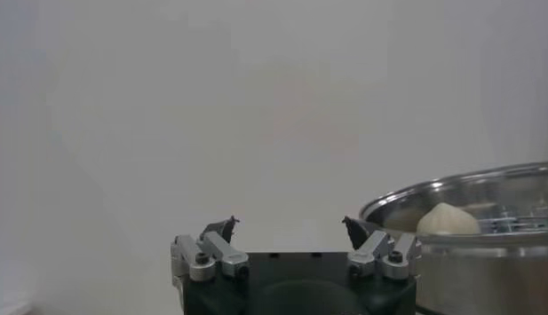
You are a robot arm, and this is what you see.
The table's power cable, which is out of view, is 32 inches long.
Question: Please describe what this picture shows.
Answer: A black gripper with two open metal fingers faces a plain pale wall, with a shiny metal pot holding a white bun on the right.

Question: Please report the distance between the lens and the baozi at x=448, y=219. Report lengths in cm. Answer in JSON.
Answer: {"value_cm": 37.1}

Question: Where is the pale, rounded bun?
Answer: In the metal pot

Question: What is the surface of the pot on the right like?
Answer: Smooth, shiny metal

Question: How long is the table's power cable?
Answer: The table's power cable is 32 inches long.

